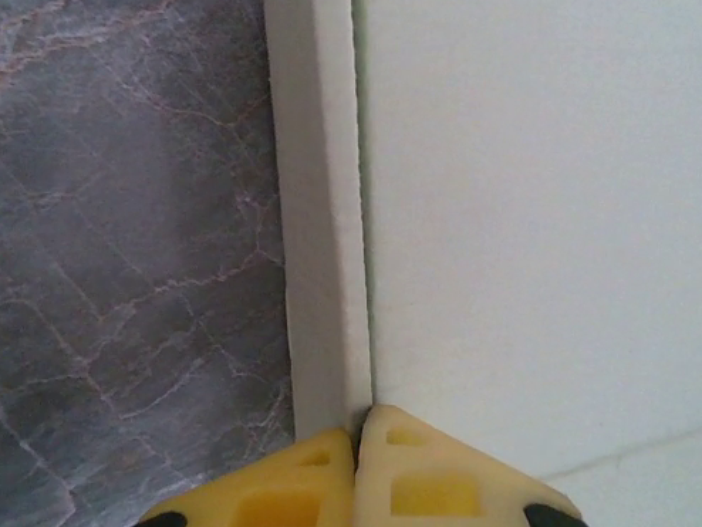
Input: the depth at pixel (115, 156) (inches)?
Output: Around 4.0 inches
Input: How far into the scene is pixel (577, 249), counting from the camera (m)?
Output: Around 0.113 meters
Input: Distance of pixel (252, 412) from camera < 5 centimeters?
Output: No
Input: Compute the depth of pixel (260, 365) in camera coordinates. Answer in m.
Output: Around 0.124 meters
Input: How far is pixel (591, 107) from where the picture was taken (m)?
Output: Around 0.109 meters
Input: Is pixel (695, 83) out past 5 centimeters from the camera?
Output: Yes
